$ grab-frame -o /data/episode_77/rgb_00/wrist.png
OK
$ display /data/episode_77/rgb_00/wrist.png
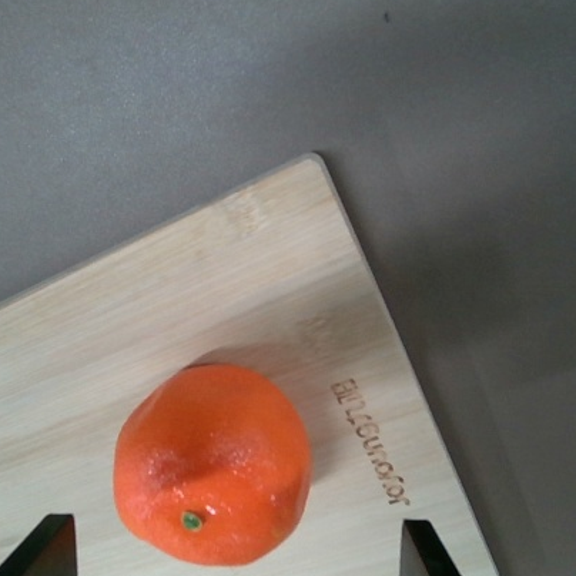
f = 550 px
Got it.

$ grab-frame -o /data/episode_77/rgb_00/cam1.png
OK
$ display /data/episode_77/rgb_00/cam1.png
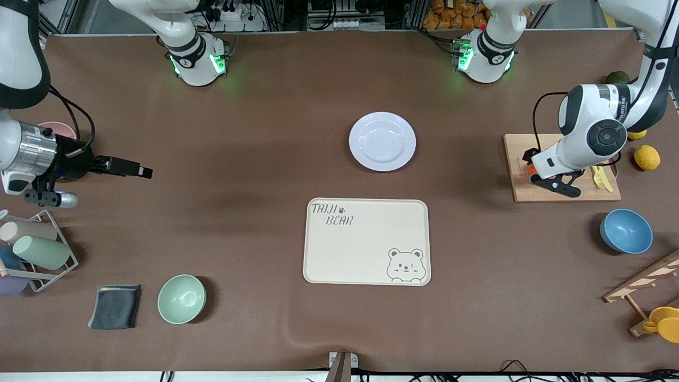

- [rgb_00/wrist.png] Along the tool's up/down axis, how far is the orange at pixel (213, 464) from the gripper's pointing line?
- up: 21 millimeters
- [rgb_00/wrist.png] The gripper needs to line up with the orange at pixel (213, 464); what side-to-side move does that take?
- left: 9 millimeters
